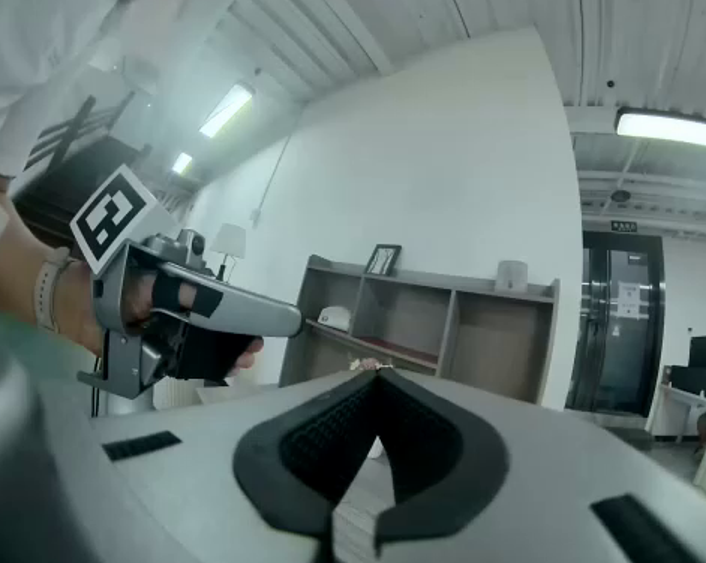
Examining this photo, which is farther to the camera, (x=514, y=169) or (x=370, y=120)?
(x=370, y=120)

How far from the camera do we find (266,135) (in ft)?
7.027

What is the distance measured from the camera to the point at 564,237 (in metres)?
0.491

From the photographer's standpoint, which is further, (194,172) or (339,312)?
(194,172)

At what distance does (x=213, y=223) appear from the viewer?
2.390 metres

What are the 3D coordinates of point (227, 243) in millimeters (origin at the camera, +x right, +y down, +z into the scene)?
(-714, -203, 1206)

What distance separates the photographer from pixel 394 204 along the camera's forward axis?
35.65 inches

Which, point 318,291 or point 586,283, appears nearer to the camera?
point 318,291

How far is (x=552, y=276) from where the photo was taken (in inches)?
19.84

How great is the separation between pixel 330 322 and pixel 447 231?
0.537m

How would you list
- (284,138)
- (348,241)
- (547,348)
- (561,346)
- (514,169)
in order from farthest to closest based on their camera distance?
(284,138) → (348,241) → (514,169) → (561,346) → (547,348)

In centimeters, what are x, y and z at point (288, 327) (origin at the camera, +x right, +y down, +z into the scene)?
(-4.4, 3.1, 15.2)

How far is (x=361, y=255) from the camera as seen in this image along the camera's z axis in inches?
37.92

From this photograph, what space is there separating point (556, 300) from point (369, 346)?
0.557 meters

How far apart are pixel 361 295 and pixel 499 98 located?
40.39 inches

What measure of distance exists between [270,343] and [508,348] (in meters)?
1.125

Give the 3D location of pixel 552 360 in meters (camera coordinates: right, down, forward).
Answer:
(0.536, 0.232, 0.470)

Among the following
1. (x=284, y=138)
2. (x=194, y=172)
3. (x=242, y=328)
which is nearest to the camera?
(x=242, y=328)

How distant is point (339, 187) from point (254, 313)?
1.140 meters

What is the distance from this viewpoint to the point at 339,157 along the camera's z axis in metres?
1.225

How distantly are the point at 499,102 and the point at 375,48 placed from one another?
93.7 cm

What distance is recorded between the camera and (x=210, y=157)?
2.657m

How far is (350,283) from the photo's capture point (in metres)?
0.944
